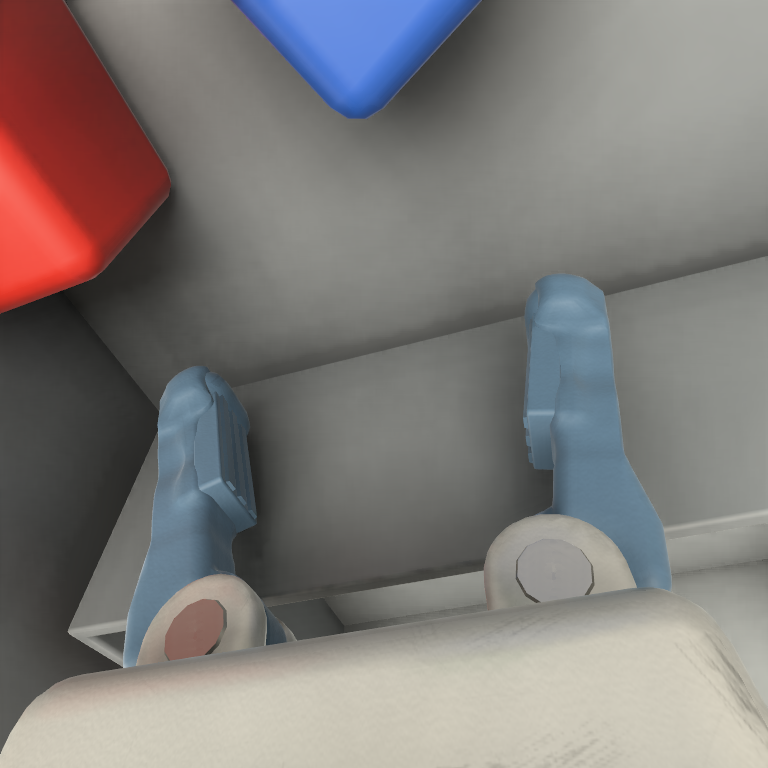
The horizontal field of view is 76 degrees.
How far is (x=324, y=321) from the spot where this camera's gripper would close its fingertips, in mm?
41

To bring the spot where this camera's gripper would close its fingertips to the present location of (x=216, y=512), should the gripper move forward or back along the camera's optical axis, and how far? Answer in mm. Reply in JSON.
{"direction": "back", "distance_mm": 28}

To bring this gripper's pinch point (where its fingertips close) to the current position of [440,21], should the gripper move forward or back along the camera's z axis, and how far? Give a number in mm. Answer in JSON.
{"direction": "back", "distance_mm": 56}

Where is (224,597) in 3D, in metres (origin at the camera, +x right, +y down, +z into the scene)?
(-0.024, 0.032, 0.073)

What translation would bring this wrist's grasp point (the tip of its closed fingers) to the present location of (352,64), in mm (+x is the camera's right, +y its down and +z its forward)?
(-2, -38, -54)

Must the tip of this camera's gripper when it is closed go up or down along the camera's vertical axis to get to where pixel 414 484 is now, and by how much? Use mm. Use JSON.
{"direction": "down", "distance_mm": 29}

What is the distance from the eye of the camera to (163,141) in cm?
12.2

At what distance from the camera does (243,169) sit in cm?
12.7

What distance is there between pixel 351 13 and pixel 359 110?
0.039ft

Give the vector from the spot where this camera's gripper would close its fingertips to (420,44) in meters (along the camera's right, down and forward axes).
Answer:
(0.007, -0.040, -0.054)

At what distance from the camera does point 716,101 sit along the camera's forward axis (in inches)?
4.71

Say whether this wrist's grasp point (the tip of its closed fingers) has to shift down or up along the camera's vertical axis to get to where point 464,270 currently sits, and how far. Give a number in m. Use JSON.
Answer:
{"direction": "up", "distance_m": 0.027}

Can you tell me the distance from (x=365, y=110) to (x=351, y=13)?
0.48 inches

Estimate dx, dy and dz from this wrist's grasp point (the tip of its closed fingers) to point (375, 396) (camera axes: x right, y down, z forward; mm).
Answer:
(0, 10, 14)

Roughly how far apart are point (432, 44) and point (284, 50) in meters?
0.021

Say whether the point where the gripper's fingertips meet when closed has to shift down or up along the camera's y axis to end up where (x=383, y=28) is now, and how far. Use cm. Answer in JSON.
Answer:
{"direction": "up", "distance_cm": 4.1}

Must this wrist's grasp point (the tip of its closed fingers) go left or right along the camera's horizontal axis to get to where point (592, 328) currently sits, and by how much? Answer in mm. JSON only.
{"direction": "right", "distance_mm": 43}

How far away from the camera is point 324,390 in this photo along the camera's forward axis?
14.5 cm

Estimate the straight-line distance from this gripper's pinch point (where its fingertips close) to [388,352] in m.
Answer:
0.028

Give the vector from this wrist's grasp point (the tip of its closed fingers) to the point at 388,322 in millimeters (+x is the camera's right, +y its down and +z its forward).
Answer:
(4, -13, 35)
